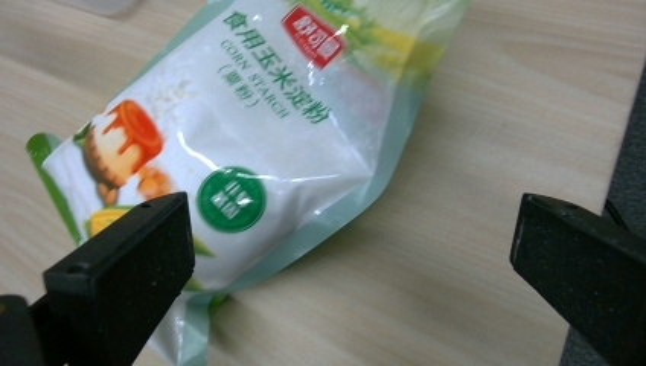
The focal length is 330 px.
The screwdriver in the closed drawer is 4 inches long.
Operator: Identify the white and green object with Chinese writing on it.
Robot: It is a bag of corn starch.
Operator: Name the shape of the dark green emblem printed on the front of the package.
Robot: A circle
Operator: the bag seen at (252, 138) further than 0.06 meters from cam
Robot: yes
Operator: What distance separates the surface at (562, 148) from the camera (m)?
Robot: 0.146 meters
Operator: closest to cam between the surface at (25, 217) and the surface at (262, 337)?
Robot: the surface at (262, 337)
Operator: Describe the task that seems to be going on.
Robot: Reaching to grasp a bag
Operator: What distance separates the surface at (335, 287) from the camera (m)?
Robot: 0.150 meters
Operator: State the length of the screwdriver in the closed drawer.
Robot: 4 inches
